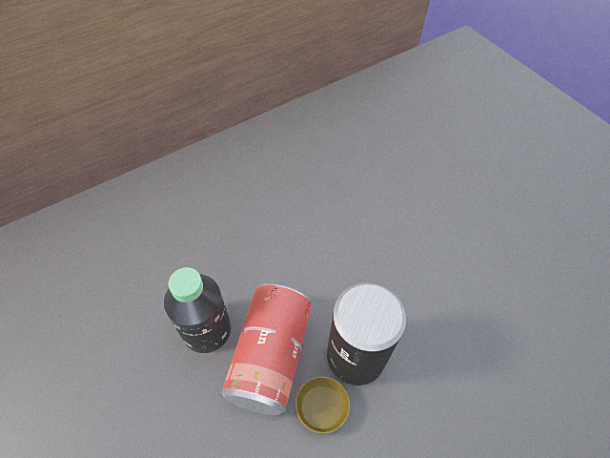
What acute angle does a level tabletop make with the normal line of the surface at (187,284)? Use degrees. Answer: 90
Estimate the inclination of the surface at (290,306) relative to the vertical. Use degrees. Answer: 65
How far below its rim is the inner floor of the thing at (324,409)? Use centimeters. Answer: 1.3
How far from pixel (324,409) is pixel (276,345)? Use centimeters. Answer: 9.1
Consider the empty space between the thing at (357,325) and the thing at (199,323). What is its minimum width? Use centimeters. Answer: 11.3
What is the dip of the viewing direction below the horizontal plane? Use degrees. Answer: 57
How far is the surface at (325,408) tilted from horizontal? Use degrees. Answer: 0
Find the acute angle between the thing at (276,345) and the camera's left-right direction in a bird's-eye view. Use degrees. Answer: 76
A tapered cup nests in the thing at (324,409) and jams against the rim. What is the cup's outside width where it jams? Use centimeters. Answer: 5.3
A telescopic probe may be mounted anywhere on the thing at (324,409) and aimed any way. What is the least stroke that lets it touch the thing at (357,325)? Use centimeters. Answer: 0.7
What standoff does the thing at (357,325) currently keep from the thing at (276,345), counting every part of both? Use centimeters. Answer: 2.7
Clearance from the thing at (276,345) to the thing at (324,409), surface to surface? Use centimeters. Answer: 0.9
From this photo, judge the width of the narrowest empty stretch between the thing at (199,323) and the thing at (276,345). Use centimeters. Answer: 2.0
